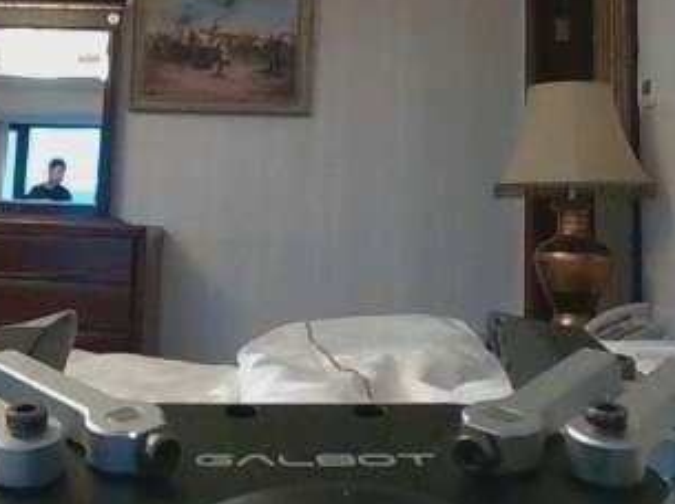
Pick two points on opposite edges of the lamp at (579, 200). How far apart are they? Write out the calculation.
Actual size ≈ 56.1 cm
Opposite edges: (530, 86), (610, 273)
Apparent size = sqrt((610 - 530)^2 + (273 - 86)^2) = 203 px
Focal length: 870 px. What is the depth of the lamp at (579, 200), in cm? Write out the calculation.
Distance = focal length * actual size / apparent size = 870 * 56.1 / 203 = 240.4 cm
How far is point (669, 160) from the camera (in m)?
2.298
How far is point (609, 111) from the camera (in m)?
2.374
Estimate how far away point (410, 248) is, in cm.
366.2
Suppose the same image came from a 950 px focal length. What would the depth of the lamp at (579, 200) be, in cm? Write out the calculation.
Distance = focal length * actual size / apparent size = 950 * 56.1 / 203 = 262.5 cm
